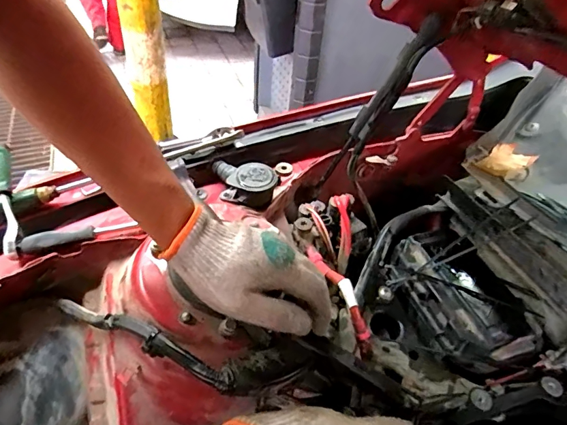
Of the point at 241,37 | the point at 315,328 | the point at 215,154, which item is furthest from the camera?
the point at 241,37

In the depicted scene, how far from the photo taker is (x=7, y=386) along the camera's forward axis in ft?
1.642

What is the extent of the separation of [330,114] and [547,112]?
29.8 centimetres

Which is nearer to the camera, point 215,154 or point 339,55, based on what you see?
point 215,154

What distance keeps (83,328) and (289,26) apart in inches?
41.79

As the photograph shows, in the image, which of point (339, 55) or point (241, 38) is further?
point (241, 38)

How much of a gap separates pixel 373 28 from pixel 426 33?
2.517 feet

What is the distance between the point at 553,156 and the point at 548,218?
116mm

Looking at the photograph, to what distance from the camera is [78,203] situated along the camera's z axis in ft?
1.845

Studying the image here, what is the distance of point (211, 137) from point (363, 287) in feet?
0.940

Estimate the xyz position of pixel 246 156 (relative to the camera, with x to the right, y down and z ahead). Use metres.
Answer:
(-0.053, -0.078, 0.592)

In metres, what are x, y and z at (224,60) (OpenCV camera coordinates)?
(-0.328, -0.842, 2.323)

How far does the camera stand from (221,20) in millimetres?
2355

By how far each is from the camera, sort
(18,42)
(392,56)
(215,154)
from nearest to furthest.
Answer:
(18,42)
(215,154)
(392,56)

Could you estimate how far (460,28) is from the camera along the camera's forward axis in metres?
0.424

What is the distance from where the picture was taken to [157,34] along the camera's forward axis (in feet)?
4.417

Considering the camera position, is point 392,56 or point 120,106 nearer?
point 120,106

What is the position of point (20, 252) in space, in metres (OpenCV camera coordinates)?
(-0.315, 0.048, 0.497)

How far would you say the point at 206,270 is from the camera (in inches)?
14.16

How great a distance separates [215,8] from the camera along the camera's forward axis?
2346 millimetres

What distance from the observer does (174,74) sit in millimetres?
2323

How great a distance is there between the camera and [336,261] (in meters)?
0.521

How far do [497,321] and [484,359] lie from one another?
46 mm
